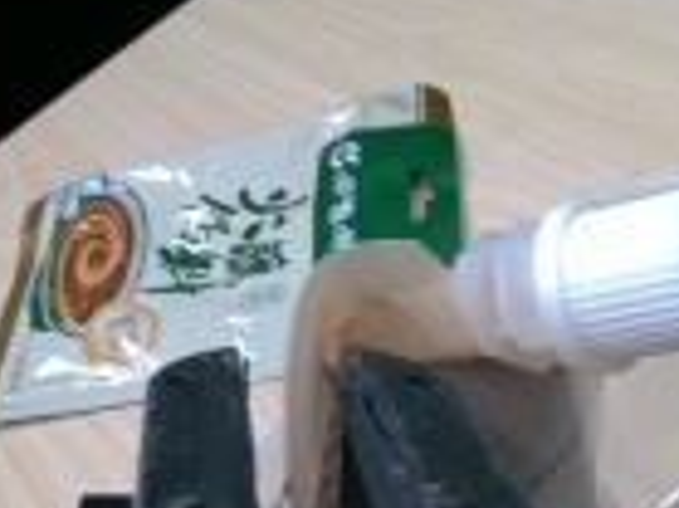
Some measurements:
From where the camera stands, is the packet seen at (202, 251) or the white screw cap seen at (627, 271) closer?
The white screw cap
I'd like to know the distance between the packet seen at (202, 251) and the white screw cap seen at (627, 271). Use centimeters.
About 28.3 centimeters
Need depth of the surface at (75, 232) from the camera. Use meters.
About 0.405 meters
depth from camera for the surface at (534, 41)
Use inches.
About 16.6 inches
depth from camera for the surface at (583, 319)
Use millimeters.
About 117 millimeters
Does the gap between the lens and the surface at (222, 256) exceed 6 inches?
Yes
